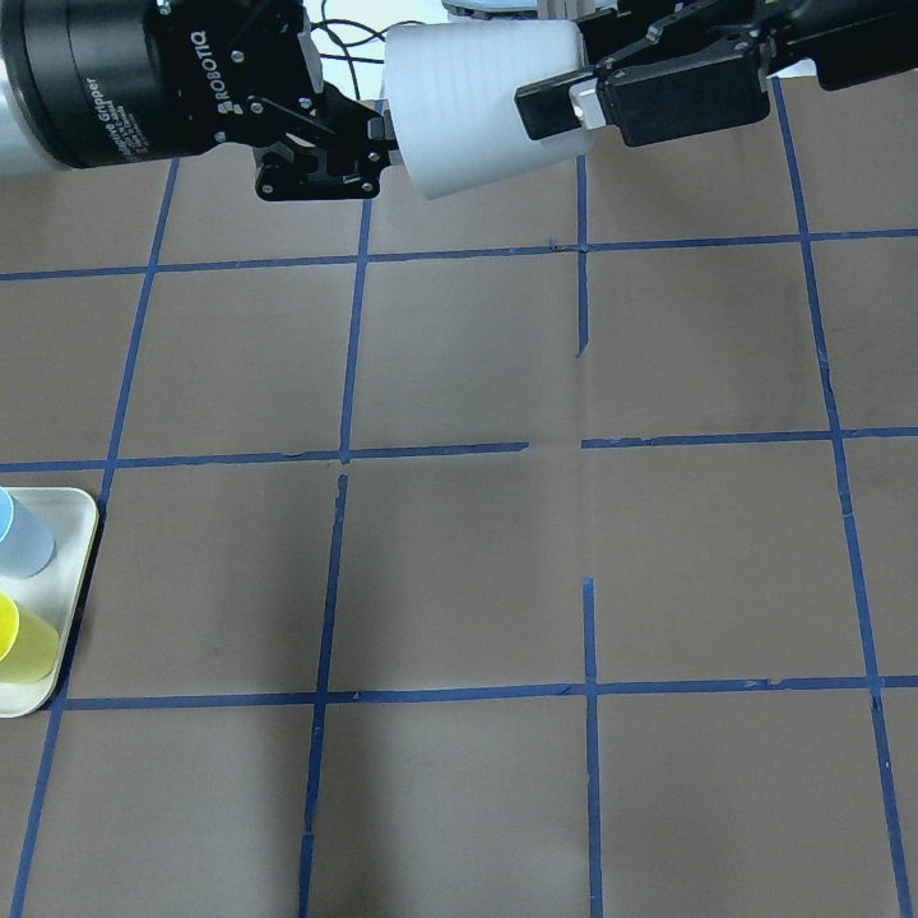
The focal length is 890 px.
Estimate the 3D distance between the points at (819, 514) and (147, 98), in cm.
66.0
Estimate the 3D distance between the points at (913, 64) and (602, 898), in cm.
63.2
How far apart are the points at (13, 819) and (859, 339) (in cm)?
90.3
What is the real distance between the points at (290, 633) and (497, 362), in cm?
33.7
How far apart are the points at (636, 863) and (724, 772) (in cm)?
10.4
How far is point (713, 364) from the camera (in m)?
0.914
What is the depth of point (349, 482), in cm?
87.6
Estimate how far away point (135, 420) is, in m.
0.921
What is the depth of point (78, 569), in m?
0.860
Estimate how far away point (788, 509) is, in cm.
84.1
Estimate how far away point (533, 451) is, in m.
0.883
